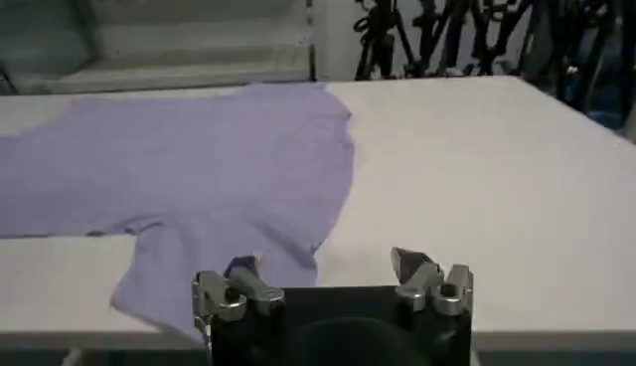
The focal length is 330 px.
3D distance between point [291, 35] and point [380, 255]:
127.6 cm
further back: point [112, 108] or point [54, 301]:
point [112, 108]
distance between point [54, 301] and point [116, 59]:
142.0 cm
